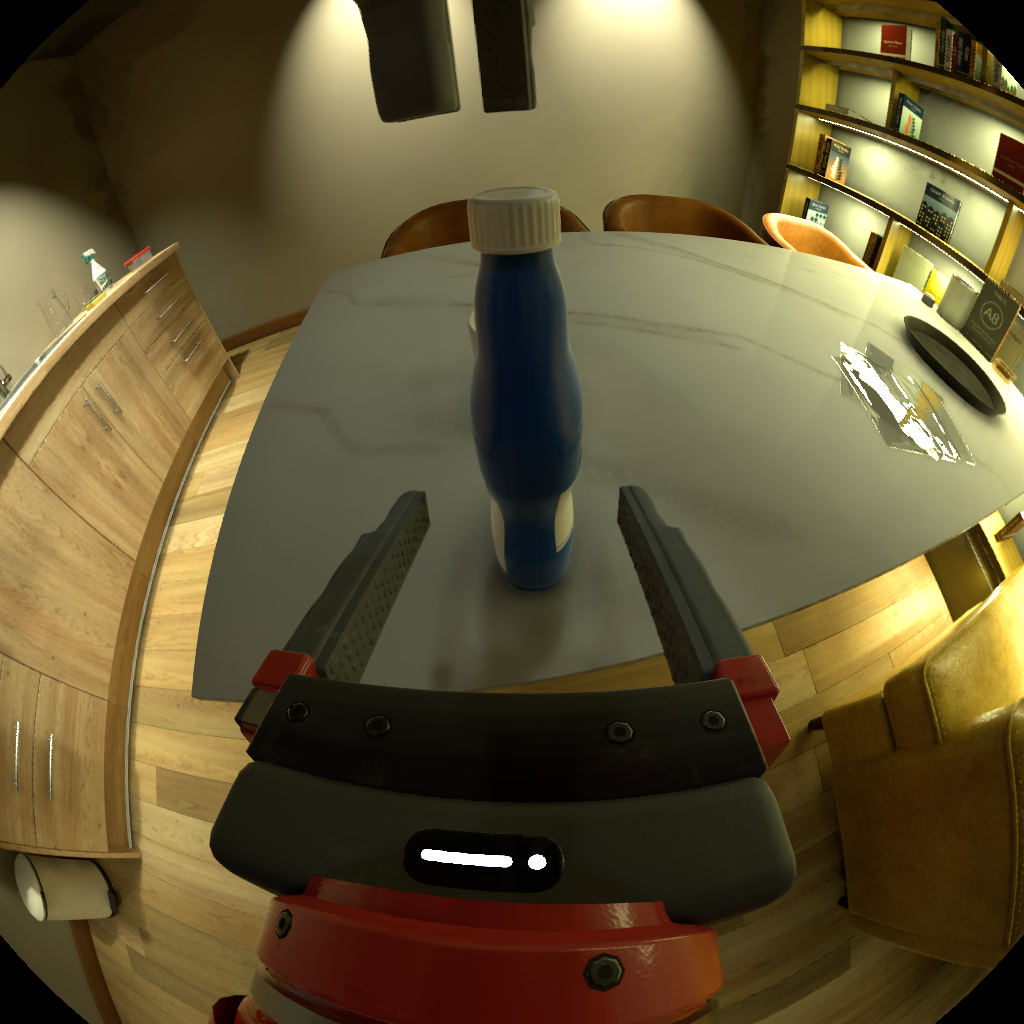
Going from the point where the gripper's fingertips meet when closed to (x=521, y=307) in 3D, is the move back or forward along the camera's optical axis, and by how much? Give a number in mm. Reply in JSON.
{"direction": "back", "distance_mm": 48}

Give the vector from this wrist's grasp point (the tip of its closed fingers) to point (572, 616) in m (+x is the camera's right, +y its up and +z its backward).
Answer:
(0.035, -0.071, -0.087)

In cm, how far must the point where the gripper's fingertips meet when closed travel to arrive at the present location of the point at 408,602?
14.2

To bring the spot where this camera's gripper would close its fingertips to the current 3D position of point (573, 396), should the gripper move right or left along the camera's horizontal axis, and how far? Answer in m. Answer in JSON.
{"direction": "right", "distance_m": 0.019}

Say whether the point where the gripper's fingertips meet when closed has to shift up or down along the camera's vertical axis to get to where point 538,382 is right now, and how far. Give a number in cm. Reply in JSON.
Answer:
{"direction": "up", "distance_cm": 4.3}

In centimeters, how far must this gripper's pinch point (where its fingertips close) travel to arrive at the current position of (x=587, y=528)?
13.5

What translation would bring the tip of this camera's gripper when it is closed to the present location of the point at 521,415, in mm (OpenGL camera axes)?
(-1, 32, 27)

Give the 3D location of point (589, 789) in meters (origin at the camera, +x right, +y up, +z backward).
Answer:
(0.010, -0.037, -0.044)

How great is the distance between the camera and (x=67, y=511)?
0.710 m

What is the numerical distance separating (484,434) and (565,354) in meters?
0.043

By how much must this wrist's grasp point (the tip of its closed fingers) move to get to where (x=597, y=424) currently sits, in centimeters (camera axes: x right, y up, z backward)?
(7.3, 7.7, -18.3)

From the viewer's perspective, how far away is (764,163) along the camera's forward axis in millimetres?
1383

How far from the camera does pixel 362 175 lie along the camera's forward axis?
58.24 inches

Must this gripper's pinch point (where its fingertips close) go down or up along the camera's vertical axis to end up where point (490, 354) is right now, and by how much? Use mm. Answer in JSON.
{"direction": "up", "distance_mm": 52}

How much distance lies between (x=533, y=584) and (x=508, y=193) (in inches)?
8.29

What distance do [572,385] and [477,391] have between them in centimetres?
3.6

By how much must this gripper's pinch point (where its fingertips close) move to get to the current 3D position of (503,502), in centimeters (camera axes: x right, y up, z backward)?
(-0.8, 0.2, -1.5)

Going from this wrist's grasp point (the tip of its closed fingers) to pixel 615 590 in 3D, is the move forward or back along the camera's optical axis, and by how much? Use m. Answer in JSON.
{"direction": "forward", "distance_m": 0.095}

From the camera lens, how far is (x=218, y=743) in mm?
821

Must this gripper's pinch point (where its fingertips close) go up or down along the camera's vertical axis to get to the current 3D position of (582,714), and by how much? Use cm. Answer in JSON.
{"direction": "down", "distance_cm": 3.4}
